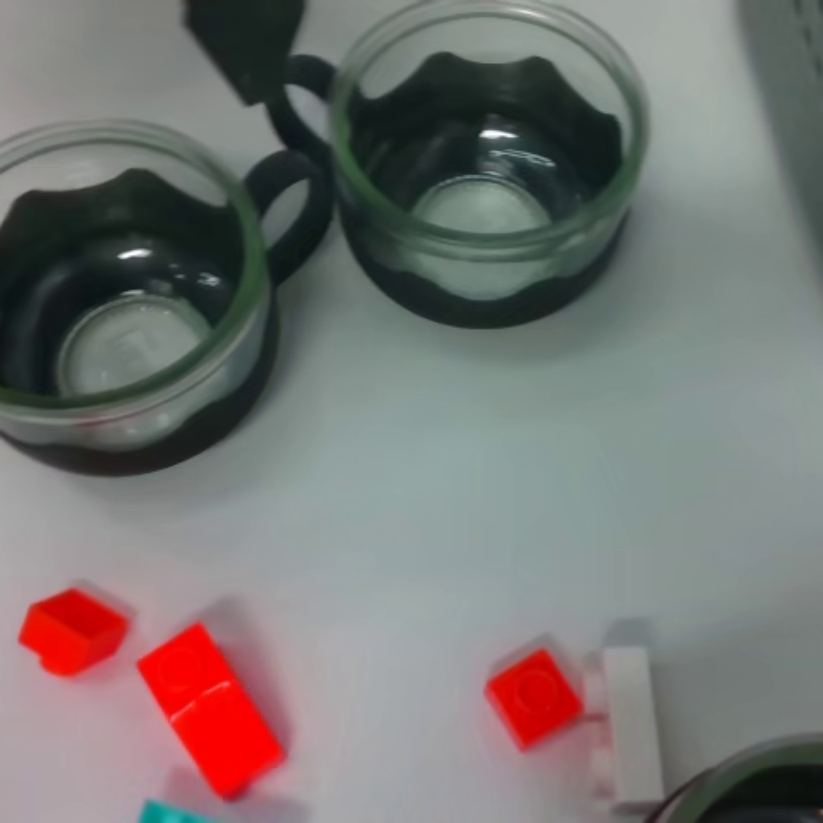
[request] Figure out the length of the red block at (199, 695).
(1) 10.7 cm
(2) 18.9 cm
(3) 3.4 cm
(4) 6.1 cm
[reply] (3) 3.4 cm
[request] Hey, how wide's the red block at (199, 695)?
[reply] 1.6 cm.
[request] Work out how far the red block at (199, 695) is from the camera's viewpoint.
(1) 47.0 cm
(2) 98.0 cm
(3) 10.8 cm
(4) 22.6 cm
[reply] (4) 22.6 cm
